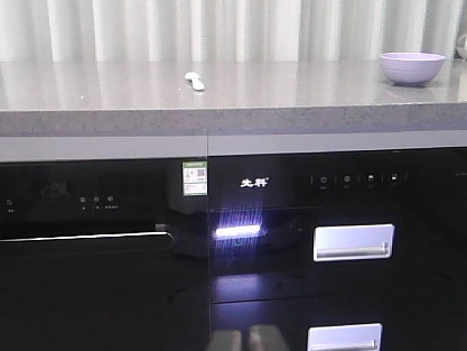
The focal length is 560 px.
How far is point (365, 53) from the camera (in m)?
1.571
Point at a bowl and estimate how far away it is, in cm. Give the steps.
Position in the image: (412, 68)
Edges: (382, 69), (439, 69)
Size in the image = 439 − 382 = 57 px
Physical size ≈ 11.4 cm
Depth = focal length × physical size ÷ size in the image = 560 × 11.4 ÷ 57 = 112.0 cm
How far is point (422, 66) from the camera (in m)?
1.144
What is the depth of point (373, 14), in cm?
152.6
